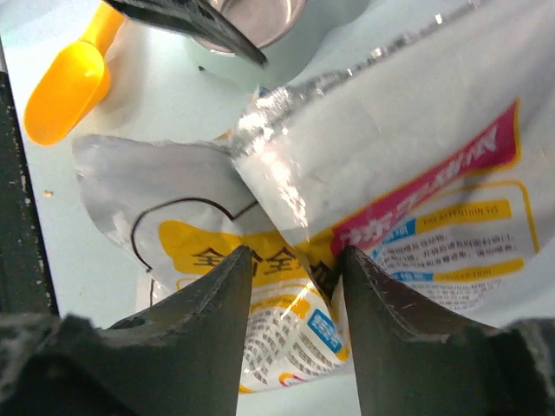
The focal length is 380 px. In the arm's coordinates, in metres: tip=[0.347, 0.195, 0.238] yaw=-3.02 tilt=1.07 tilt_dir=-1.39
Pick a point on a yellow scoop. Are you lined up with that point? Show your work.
Yellow scoop: at (73, 87)
Going straight down, the gripper lands at: (295, 253)
Error right in the image: about -0.269 m
Error up in the image: about 0.197 m
Image right, in the arm's axes = (cos(yaw), sin(yaw)) = (cos(-3.02), sin(-3.02)) = (-0.993, -0.121)
Image up, in the arm's axes = (-sin(yaw), cos(yaw)) = (0.121, -0.993)
Move = error right * image right + error up * image up = -0.269 * (-0.993, -0.121) + 0.197 * (0.121, -0.993) = (0.291, -0.163) m
Goal = tip + move = (0.347, 0.195) + (0.291, -0.163) = (0.638, 0.032) m
Distance to move = sqrt(0.291^2 + (-0.163)^2) = 0.334 m
Lined up (within 0.02 m)? 0.334 >= 0.02, so no
